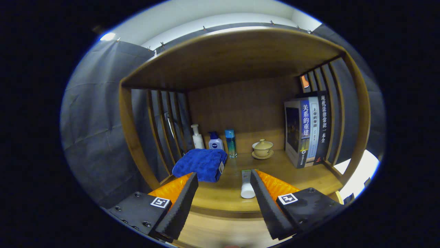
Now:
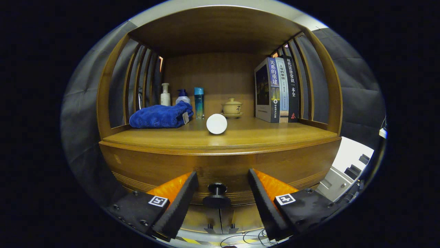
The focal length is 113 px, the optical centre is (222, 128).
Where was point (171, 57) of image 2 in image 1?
[191, 90]
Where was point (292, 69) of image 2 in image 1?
[325, 110]
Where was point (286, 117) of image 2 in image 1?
[312, 161]
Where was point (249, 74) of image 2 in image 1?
[279, 106]
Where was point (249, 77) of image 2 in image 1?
[279, 109]
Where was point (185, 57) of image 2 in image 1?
[207, 90]
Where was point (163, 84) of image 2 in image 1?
[193, 126]
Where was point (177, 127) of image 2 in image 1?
[216, 181]
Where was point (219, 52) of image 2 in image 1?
[242, 82]
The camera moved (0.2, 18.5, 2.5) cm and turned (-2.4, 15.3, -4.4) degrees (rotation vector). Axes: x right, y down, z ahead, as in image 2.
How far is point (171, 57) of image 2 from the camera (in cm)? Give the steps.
Match in image 1: (191, 90)
Lens distortion: too large to triangulate
Estimated depth ≈ 45.3 cm
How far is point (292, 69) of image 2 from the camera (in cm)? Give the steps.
Match in image 1: (325, 110)
Lens distortion: too large to triangulate
Estimated depth ≈ 28.4 cm
